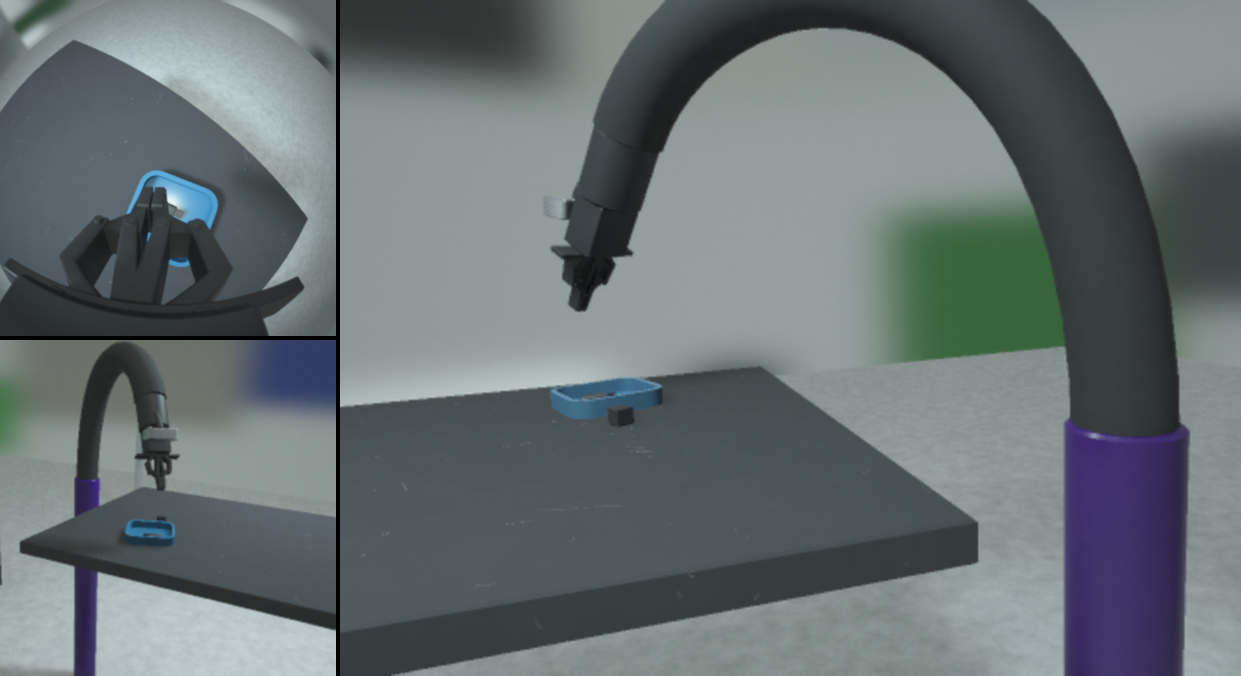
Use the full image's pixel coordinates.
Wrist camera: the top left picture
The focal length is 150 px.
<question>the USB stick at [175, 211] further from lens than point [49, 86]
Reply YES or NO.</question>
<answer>NO.</answer>
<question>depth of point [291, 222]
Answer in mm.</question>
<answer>208 mm.</answer>
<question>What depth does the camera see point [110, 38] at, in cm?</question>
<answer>151.2 cm.</answer>
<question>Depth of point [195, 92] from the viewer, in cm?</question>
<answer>125.0 cm.</answer>
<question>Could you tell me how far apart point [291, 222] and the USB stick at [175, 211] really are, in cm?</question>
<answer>22.3 cm.</answer>
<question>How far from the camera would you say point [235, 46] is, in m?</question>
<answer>1.474 m.</answer>
